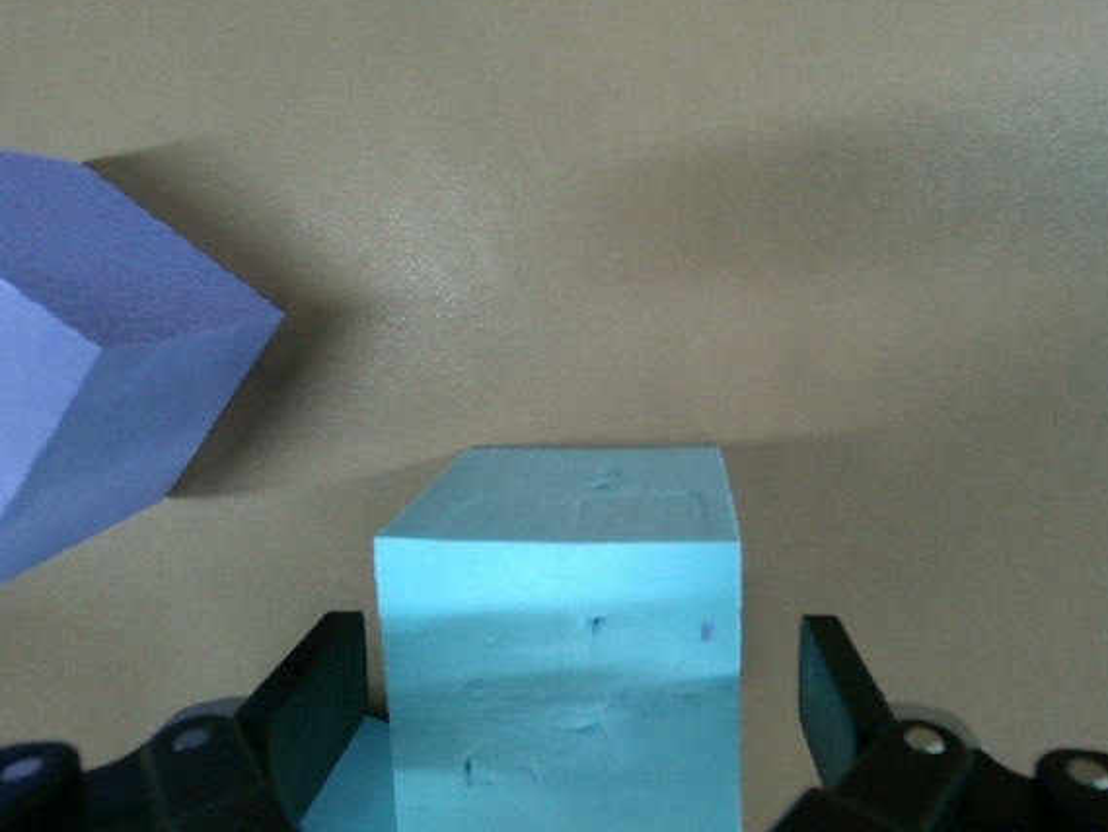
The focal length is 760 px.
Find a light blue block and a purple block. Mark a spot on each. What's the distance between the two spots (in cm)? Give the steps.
Light blue block: at (559, 583), depth ≈ 12.5 cm
Purple block: at (131, 336), depth ≈ 13.2 cm
Offset across the image ≈ 8.7 cm
Depth offset = 13.2 - 12.5 = 0.7 cm
Straight-line distance = √(offset across the image² + depth offset²) = √(8.7² + 0.7²) = 8.7 cm
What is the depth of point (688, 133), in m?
0.17
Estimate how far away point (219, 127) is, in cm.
17.3
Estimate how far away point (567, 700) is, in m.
0.13
